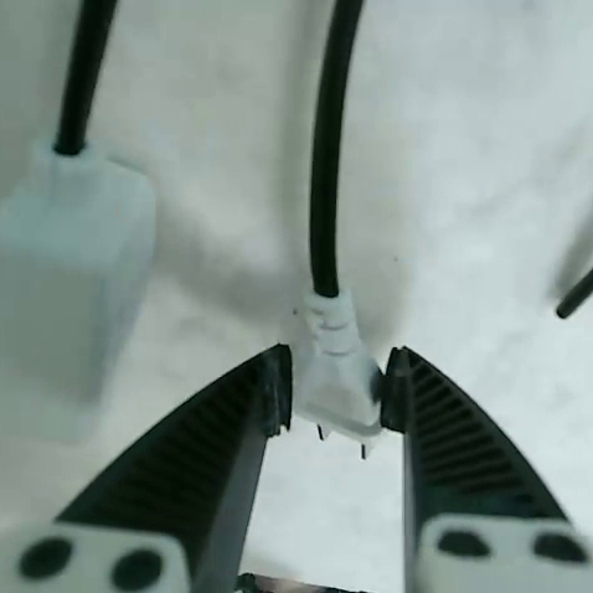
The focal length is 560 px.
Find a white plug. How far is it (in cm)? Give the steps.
Position in the image: (336, 375)
Endpoints: (294, 374), (381, 374)
Span in the image = 381 − 294 = 87 px
Real span ≈ 1.9 cm
Depth = focal length × real span / span in the image = 560 × 1.9 / 87 = 12.2 cm
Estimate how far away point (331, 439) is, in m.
0.162
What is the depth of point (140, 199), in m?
0.099
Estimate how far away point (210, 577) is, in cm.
8.0
